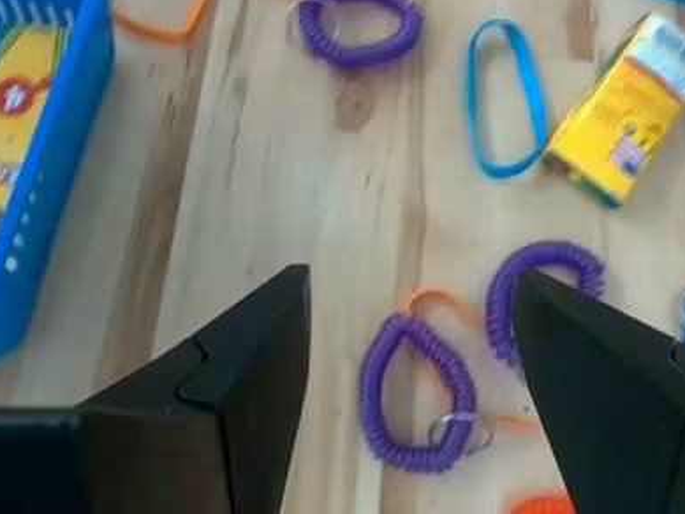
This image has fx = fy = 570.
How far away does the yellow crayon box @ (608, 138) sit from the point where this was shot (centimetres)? 24.1 centimetres.
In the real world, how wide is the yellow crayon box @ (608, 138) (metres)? 0.037 metres.
